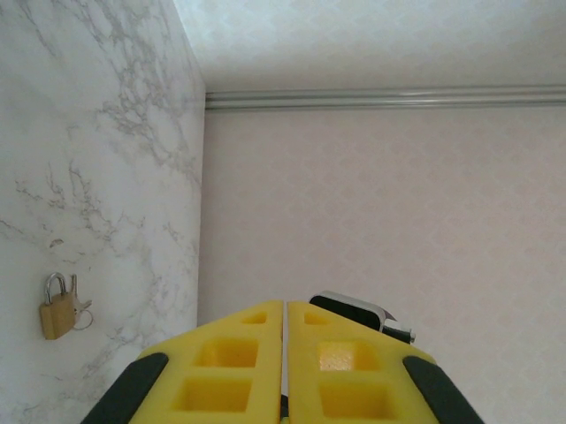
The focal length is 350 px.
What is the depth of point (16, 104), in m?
0.210
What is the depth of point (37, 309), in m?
0.225
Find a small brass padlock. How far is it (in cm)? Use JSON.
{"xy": [56, 313], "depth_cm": 23.2}
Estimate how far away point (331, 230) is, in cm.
72.4
